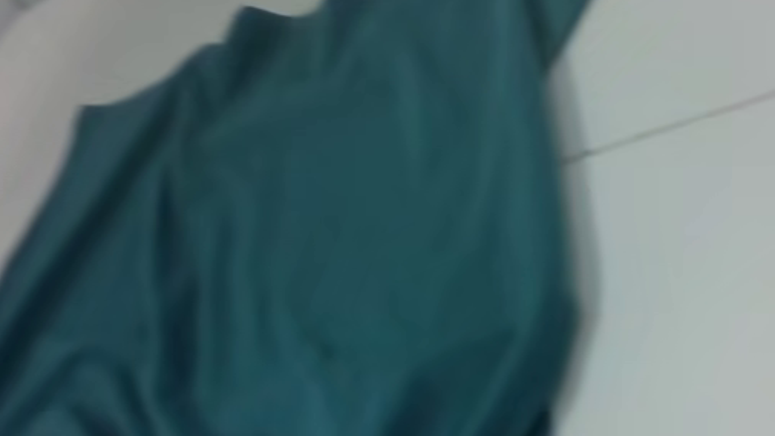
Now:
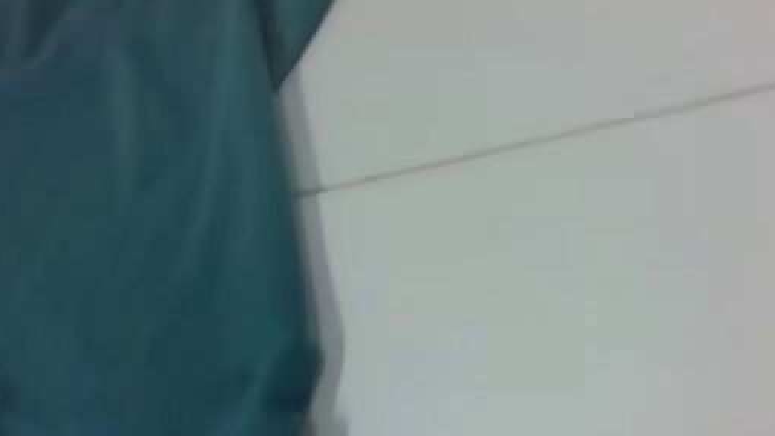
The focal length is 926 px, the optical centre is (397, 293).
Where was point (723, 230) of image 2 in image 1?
out of view
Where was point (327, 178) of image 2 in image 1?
[594, 142]
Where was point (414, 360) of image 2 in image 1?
[677, 303]
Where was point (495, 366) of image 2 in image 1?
[758, 306]
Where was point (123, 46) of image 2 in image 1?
[408, 49]
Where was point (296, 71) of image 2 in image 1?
[562, 53]
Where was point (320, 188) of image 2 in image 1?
[589, 152]
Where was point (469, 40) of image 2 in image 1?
[732, 5]
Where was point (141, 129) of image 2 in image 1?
[426, 119]
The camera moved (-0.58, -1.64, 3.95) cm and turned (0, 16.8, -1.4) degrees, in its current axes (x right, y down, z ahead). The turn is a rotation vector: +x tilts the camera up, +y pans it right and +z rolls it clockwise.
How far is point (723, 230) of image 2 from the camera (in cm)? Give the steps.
Match in image 1: out of view, so can't triangulate
Depth: about 28.7 cm
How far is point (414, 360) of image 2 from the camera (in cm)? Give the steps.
Match in image 1: (677, 303)
Lens distortion: small
With the camera's turn undone = (677, 303) rotated by (0, -16.8, 1.4) degrees = (397, 306)
Shift in y = 306 - 360 = -54 px
Pixels from centre = 306 - 293 = 13 px
Depth = (focal length * move down - pixels from centre * move ahead) / shift = (926 * (-1.64) - 13 * 3.95) / (-54) = (-1518.64 - 51.35) / (-54) = -1569.99 / (-54) = 29.1 cm
